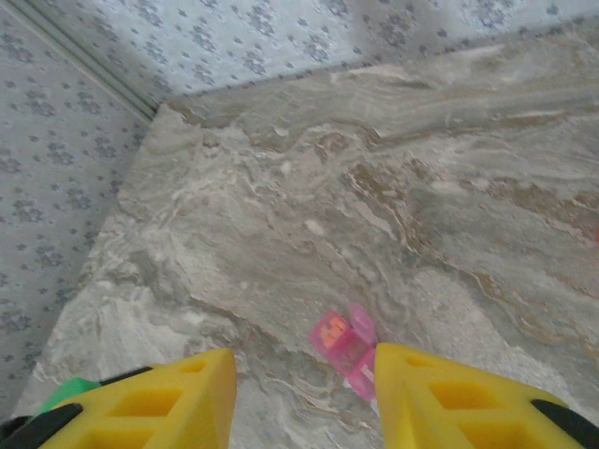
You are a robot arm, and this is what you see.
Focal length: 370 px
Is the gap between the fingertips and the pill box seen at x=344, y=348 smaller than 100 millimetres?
No
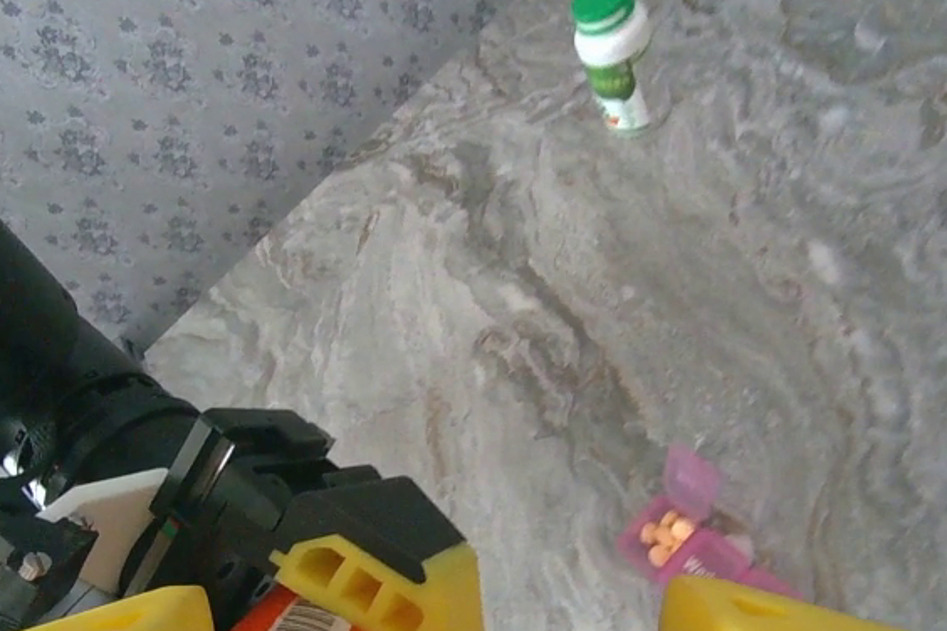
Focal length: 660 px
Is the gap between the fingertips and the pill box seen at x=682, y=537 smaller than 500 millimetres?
Yes
